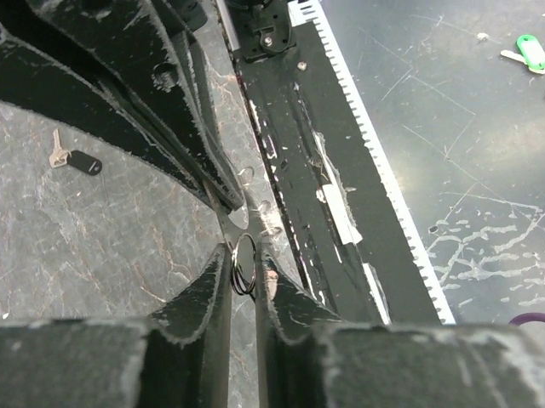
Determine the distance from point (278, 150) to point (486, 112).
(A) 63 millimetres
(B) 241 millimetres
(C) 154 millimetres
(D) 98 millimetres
B
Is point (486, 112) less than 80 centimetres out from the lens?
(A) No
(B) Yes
B
